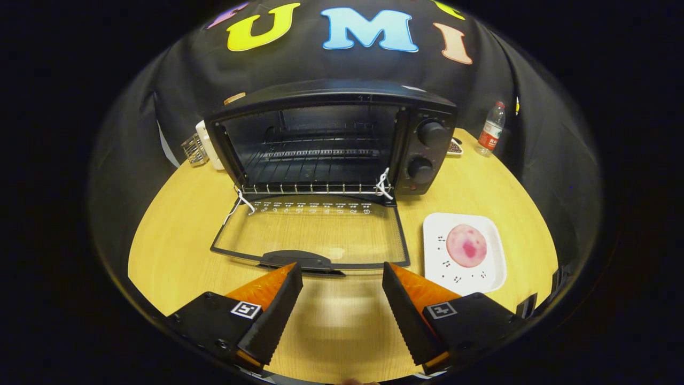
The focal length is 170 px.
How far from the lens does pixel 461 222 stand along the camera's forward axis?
24.6 centimetres

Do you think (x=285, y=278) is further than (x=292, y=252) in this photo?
No

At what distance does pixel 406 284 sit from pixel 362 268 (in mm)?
81

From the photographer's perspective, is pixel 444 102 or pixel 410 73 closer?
pixel 444 102

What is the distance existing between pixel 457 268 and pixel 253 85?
0.79 meters

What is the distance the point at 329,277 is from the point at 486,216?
30.8cm

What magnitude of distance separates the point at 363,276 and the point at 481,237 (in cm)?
21.2

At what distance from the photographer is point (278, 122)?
0.36 metres

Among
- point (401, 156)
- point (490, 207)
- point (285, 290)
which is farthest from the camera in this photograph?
point (490, 207)

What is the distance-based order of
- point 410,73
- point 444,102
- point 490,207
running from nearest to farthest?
point 444,102
point 490,207
point 410,73

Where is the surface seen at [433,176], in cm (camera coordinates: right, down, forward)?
(13.4, -3.3, 24.1)

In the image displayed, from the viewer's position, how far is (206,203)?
11.36 inches

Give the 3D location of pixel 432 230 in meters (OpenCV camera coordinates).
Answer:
(0.136, 0.064, 0.245)

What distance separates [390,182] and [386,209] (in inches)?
2.00

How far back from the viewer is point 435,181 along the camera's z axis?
13.35 inches

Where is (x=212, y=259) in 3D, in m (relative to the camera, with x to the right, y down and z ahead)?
(-0.230, 0.127, 0.205)

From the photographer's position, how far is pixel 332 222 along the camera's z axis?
266 mm

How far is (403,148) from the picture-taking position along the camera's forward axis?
20.7 cm

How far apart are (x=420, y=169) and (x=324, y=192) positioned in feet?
0.47

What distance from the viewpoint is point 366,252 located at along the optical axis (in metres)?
0.23

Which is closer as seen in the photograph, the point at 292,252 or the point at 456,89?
the point at 292,252

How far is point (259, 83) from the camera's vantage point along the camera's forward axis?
16.66 inches

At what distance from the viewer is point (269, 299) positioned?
76 millimetres
